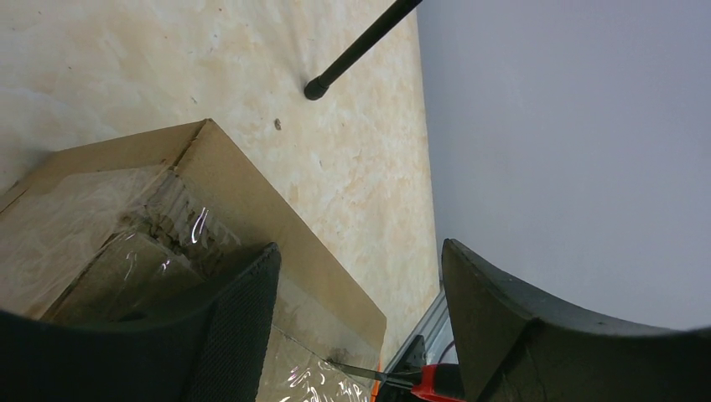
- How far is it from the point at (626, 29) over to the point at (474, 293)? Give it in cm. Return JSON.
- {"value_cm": 68.5}
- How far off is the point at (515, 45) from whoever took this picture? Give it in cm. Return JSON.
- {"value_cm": 65.4}
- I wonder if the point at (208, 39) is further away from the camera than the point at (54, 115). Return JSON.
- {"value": true}
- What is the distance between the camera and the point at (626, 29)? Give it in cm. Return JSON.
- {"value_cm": 57.6}
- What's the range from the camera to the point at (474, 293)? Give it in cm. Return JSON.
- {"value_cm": 10.5}
